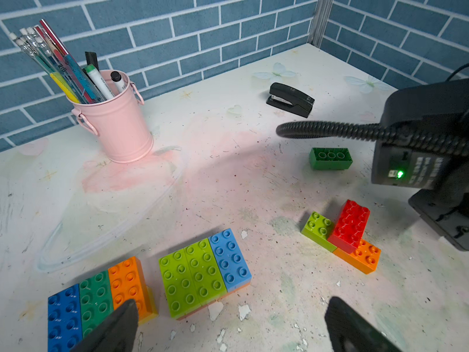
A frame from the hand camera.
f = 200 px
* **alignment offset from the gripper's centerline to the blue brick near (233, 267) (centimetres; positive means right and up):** [0.2, -9.5]
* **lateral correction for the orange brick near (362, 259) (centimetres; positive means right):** 16.9
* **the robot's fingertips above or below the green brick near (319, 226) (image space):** below
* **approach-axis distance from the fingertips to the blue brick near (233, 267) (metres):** 0.107
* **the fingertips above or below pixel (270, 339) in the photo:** above
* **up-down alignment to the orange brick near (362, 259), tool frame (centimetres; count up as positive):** -10.4
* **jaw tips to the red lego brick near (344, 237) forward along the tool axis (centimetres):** 13.5
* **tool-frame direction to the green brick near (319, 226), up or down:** down
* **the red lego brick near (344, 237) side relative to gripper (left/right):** right
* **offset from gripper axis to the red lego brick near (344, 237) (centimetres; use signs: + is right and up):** [14.4, -7.8]
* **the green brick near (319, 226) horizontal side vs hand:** right
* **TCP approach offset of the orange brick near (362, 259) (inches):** 5.0
